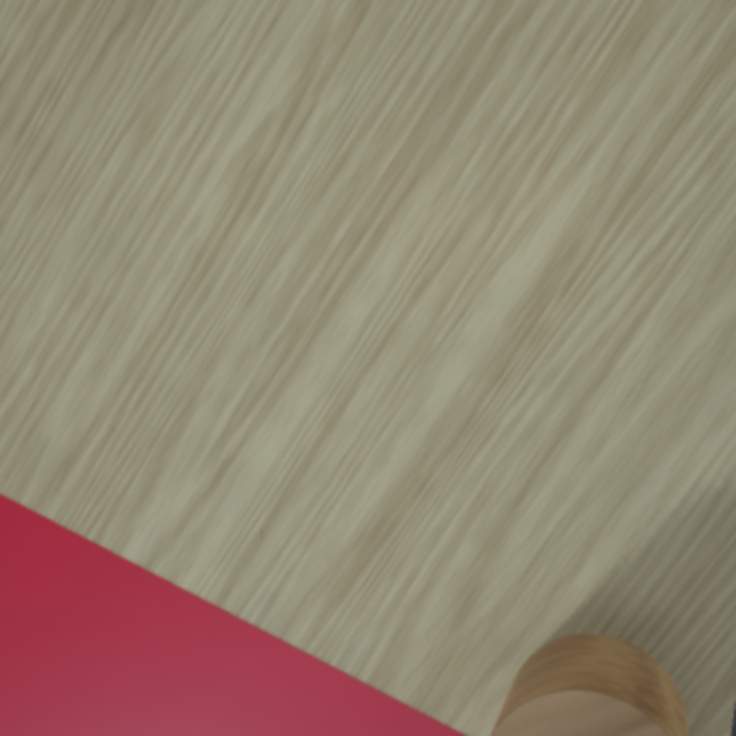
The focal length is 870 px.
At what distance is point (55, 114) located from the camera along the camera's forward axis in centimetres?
24.8

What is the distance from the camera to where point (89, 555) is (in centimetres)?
24.7

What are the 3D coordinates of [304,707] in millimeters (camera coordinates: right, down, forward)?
(-16, 88, 227)

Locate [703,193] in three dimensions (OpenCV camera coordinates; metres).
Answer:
(0.077, -0.040, 0.195)

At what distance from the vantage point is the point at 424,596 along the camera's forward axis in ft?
0.71

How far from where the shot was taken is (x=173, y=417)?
0.24 meters

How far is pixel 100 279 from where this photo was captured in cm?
24.5

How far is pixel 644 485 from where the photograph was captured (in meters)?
0.20

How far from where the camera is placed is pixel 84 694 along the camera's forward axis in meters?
0.25

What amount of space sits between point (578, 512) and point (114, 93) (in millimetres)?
166

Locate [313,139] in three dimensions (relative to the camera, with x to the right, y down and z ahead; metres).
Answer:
(-0.014, -0.059, 0.225)

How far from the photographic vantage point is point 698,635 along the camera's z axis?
19.7 centimetres

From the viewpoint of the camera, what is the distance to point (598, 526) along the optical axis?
204 mm
